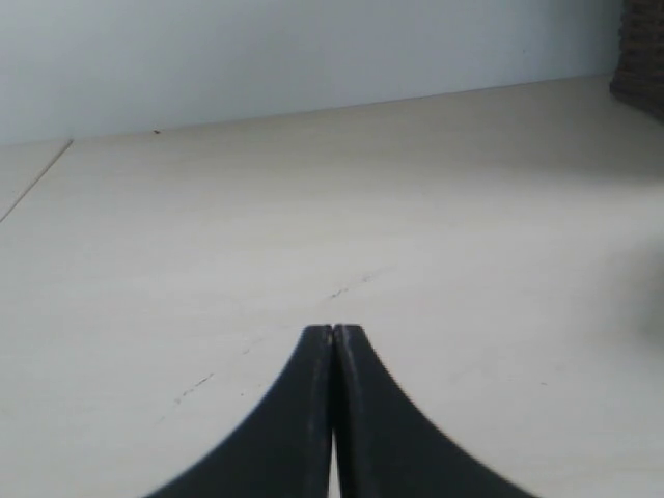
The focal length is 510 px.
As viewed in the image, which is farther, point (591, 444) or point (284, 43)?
point (284, 43)

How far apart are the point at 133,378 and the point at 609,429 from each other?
0.904 ft

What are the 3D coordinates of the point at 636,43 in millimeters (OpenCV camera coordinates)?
(345, -206, 582)

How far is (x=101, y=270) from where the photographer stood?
0.43m

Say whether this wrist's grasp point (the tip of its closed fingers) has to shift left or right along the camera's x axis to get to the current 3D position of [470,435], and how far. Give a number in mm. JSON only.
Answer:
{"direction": "right", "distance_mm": 71}

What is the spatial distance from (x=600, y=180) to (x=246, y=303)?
328 millimetres

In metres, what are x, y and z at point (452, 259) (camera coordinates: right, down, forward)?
(0.094, 0.026, 0.390)

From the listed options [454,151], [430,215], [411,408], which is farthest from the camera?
[454,151]

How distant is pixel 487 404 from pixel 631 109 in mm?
439

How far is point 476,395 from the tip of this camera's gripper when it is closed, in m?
0.20

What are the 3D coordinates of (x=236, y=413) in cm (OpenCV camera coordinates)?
(-5.4, 10.8, 29.6)

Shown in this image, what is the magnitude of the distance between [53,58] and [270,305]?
474mm

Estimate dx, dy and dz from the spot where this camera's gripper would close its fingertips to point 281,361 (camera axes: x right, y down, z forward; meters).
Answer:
(-0.032, 0.054, 0.205)

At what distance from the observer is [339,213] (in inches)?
18.19

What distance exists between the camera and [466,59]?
0.65 metres

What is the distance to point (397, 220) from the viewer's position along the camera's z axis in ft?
1.45

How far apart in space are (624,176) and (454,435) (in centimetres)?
31.3

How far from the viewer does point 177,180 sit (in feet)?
1.82

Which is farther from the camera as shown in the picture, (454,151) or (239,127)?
(239,127)

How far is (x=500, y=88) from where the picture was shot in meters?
0.66

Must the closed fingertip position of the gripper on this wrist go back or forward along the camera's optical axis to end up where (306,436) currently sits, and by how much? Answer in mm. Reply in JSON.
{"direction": "back", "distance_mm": 47}

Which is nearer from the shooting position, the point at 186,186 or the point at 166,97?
the point at 186,186

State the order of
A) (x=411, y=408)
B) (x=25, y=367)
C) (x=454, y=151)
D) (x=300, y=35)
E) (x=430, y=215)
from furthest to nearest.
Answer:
(x=300, y=35)
(x=454, y=151)
(x=430, y=215)
(x=25, y=367)
(x=411, y=408)

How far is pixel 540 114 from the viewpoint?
0.58 m

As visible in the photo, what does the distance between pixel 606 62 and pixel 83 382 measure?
2.225 feet

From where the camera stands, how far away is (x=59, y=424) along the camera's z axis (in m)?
0.30

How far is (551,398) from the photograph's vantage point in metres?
0.28
